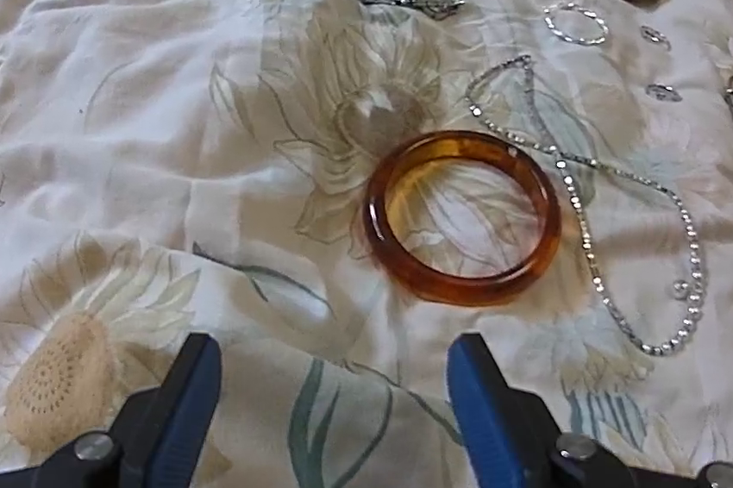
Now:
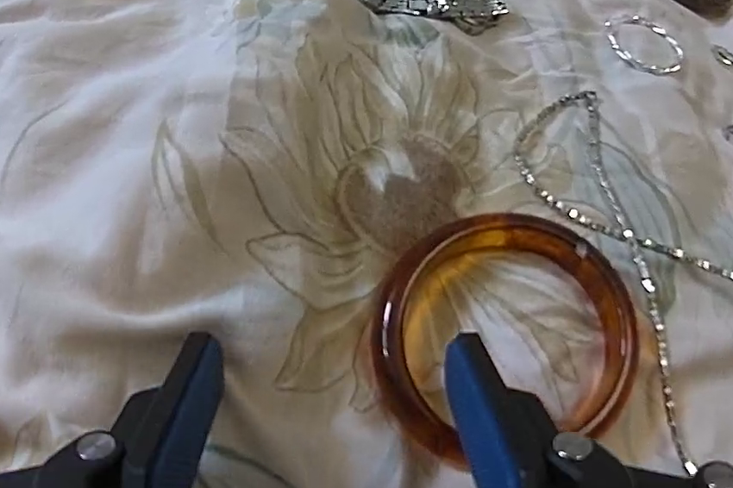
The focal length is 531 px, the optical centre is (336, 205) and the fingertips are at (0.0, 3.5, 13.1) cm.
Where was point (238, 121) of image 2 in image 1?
[268, 64]
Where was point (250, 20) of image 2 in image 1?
[272, 3]
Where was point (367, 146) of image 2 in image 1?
[357, 89]
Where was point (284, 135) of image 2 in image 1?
[300, 75]
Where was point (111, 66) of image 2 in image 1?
[168, 36]
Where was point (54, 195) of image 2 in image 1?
[132, 117]
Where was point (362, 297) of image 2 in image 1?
[355, 187]
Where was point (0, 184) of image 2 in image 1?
[86, 115]
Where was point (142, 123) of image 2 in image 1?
[199, 68]
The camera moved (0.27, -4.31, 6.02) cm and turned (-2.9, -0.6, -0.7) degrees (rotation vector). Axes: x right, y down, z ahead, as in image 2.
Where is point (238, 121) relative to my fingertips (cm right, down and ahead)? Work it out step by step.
In image 1: (268, 64)
Lens distortion: small
Corrected for the turn = (268, 64) rotated by (2.9, 0.6, 0.7) degrees = (275, 34)
Parallax in y = 34 - 121 = -87 px
Pixels from centre = 34 - 205 = -171 px
Depth = (focal length * move down - pixels from centre * move ahead) / parallax = (531 * (-4.31) - (-171) * 6.02) / (-87) = (-2288.61 - (-1029.42)) / (-87) = -1259.19 / (-87) = 14.5 cm
Right of the camera = (x - centre x) * depth / focal length = (238 - 336) * 14.5 / 531 = -2.7 cm
Down from the camera = (y - centre y) * depth / focal length = (121 - 205) * 14.5 / 531 = -2.3 cm
Offset = (right, down, depth) - fingertips = (-2.7, -2.3, 14.5) - (0.0, 3.5, 13.1) = (-2.7, -5.8, 1.4) cm
Between the fingers? no
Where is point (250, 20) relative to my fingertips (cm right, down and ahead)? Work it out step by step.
In image 1: (272, 3)
Lens distortion: too large to triangulate
Estimated depth: about 16.6 cm
Right of the camera: about -2.8 cm
Down from the camera: about -6.1 cm
Offset = (right, down, depth) - fingertips = (-2.8, -6.1, 16.6) - (0.0, 3.5, 13.1) = (-2.8, -9.6, 3.5) cm
Between the fingers? no
